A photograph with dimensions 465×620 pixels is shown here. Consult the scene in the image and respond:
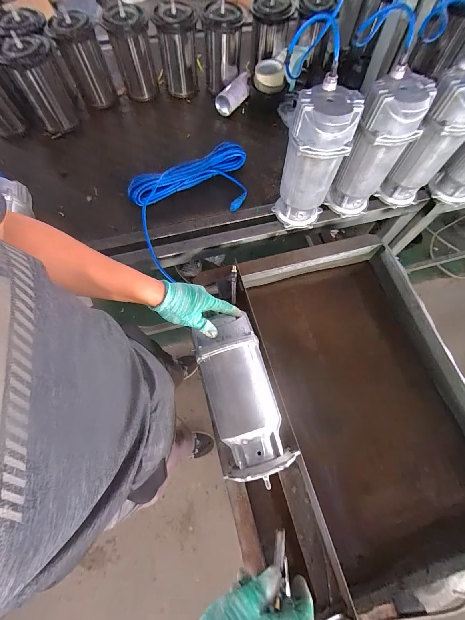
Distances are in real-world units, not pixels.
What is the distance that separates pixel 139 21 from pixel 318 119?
79.3 cm

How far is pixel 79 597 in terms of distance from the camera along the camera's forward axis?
3.742ft

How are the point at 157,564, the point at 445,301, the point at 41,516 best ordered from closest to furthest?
the point at 41,516
the point at 157,564
the point at 445,301

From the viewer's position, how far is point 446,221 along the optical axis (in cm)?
186.8

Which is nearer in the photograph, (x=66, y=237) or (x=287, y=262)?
(x=66, y=237)

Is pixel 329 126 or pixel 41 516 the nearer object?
pixel 41 516

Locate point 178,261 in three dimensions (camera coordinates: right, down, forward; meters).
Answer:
(-0.152, -0.137, 0.756)

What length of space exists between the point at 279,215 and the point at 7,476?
755 millimetres

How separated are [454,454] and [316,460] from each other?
335 mm

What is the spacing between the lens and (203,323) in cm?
50.5

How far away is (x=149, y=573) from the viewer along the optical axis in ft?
3.745

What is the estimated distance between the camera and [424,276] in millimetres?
1676

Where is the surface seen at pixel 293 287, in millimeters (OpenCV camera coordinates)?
(191, -71, 842)

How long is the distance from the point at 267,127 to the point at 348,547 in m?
1.263

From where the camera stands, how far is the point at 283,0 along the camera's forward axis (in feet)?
2.788

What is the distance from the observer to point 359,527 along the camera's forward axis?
0.689 metres

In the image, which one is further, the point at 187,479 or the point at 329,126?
the point at 187,479

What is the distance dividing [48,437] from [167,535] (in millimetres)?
1341

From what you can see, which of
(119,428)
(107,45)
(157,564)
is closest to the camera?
(119,428)

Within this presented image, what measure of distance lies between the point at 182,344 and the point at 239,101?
109.3 centimetres

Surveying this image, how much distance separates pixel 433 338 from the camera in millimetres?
684

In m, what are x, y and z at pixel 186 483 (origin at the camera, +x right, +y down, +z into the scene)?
(-0.208, 0.785, 1.214)

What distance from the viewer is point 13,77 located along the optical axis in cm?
77.5
